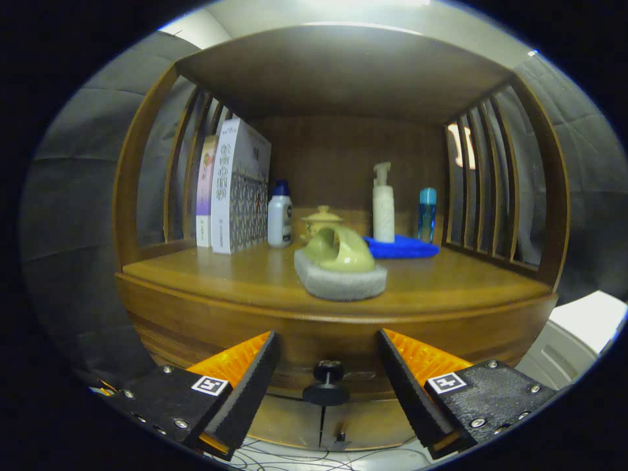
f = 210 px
the point at (210, 331) z-depth:
150 mm
direct distance the yellow-green cup at pixel (339, 251)–the grey sponge at pixel (339, 282):
33 mm
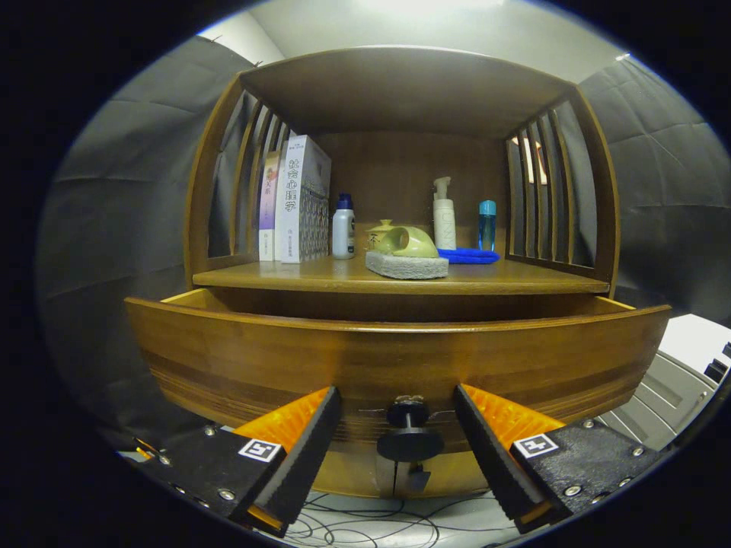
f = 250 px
the drawer at pixel (394, 357) z-depth:
135 mm
direct distance the wooden countertop at pixel (516, 282)–the drawer at pixel (394, 357):
168 mm
